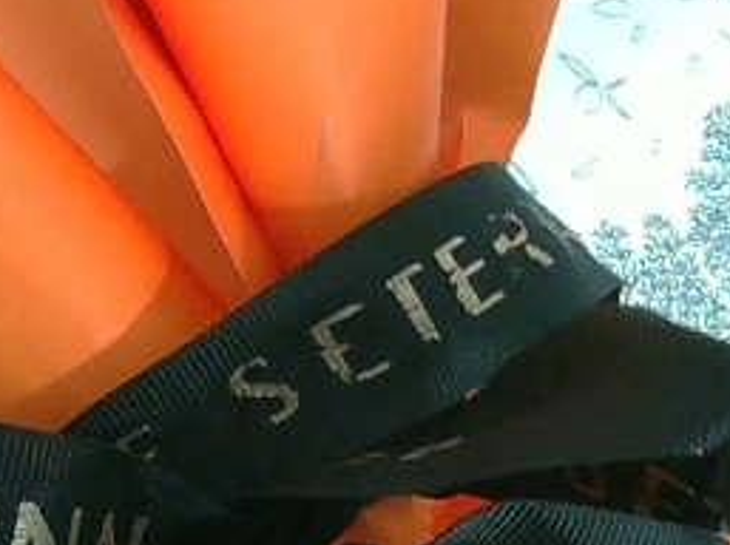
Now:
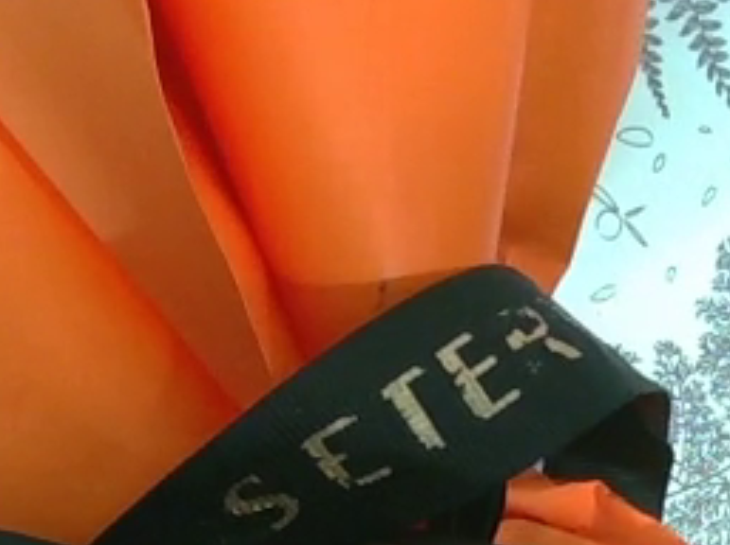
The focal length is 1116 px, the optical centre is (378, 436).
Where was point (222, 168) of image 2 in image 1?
[152, 30]
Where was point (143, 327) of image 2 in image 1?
[83, 190]
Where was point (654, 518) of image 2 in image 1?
hidden
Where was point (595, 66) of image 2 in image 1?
out of view
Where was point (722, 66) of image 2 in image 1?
out of view
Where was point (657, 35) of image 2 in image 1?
out of view
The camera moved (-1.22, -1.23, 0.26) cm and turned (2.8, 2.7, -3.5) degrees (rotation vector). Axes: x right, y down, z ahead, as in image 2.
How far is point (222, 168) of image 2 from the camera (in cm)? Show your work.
Match in image 1: (152, 30)
Lens distortion: small
Corrected for the turn = (152, 30) rotated by (-2.8, -2.7, 3.5) degrees = (125, 73)
Parallax in x = 125 − 222 = -97 px
Pixels from centre = 125 − 378 = -253 px
Depth = (focal length × move right − pixels from centre × move ahead) / parallax = (1116 × (-1.22) − (-253) × 0.26) / (-97) = (-1361.52 − (-65.78)) / (-97) = -1295.74 / (-97) = 13.4 cm
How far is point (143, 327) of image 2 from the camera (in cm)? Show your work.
Match in image 1: (83, 190)
Lens distortion: small
Corrected for the turn = (83, 190) rotated by (-2.8, -2.7, 3.5) degrees = (43, 225)
Parallax in y = 225 − 327 = -102 px
Pixels from centre = 225 − 436 = -211 px
Depth = (focal length × move down − pixels from centre × move ahead) / parallax = (1116 × (-1.23) − (-211) × 0.26) / (-102) = (-1372.68 − (-54.86)) / (-102) = -1317.82 / (-102) = 12.9 cm
